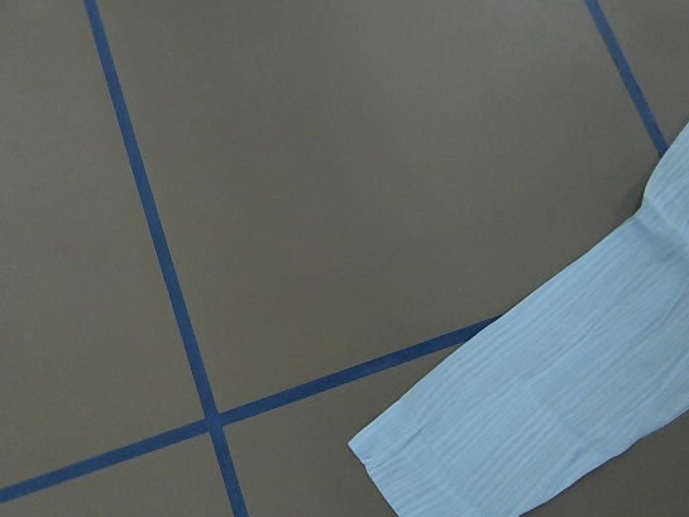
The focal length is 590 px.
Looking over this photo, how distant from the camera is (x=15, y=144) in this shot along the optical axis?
46.7cm

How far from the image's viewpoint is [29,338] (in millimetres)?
441

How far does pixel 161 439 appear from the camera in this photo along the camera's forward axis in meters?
0.430

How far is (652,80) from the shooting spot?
0.485 meters

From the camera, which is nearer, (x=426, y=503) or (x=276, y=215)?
(x=426, y=503)

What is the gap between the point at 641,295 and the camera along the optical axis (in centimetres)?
45.2

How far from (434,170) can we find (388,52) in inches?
4.24

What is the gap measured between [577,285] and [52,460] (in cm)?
41.2

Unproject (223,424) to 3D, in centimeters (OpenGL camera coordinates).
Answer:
(-8.9, -12.2, -43.2)

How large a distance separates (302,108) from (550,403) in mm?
296

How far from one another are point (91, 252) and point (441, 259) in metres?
0.272

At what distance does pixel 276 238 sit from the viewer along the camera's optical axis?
1.500 ft

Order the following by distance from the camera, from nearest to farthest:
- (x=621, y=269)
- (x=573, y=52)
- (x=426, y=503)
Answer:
(x=426, y=503) → (x=621, y=269) → (x=573, y=52)

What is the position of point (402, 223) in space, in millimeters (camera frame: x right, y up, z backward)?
(45, 28, -461)

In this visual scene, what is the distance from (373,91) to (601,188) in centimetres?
19.6

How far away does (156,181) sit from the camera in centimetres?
46.4

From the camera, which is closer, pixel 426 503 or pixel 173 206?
pixel 426 503

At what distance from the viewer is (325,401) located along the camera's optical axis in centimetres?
43.6

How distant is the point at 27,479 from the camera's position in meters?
0.423

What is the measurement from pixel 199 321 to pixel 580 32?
0.390m

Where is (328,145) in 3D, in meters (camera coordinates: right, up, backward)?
(-0.013, 0.091, -0.471)

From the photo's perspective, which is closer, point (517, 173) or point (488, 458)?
point (488, 458)

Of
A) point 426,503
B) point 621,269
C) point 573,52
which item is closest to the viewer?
point 426,503
